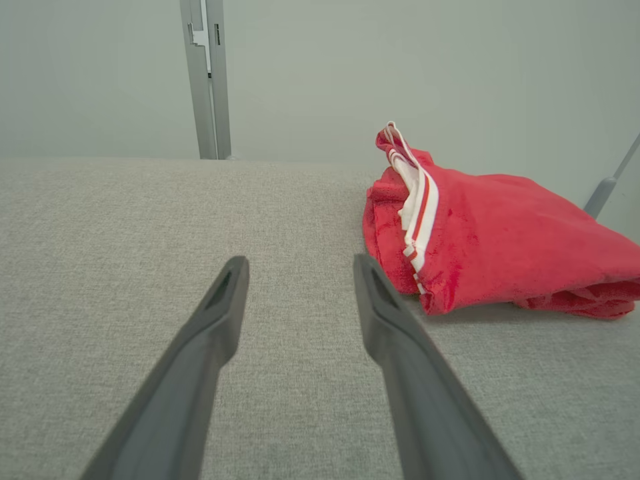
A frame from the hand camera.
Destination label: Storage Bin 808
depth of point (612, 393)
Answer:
216 millimeters
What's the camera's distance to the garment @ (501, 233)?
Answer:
242 millimeters
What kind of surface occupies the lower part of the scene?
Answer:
A flat, grey, fabric-like surface
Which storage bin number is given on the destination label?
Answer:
The destination label gives storage bin number 808.
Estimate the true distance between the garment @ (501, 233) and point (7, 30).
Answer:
804 millimeters
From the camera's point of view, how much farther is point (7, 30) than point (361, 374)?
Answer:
296 millimeters
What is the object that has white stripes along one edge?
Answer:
It is a folded piece of soft red cloth, possibly a garment.
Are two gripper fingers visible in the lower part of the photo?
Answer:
Yes, two are visible.
